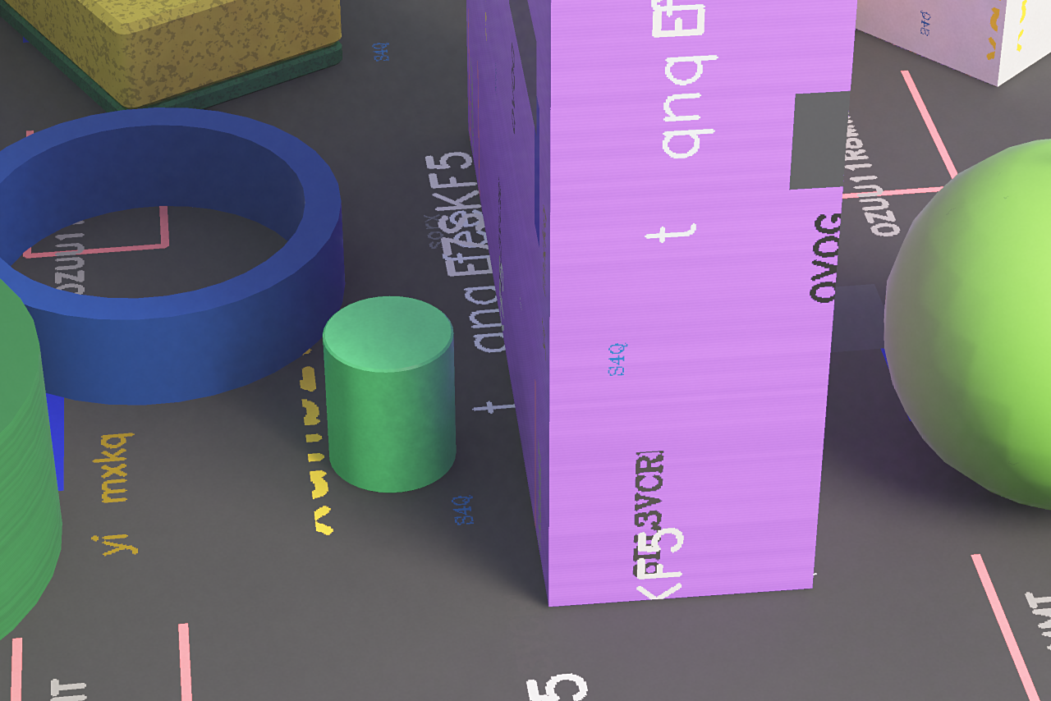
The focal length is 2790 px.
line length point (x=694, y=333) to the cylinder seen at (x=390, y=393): 0.08 metres
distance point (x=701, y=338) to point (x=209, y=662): 0.12 metres
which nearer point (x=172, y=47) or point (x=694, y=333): point (x=694, y=333)
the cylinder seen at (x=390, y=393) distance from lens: 0.60 metres
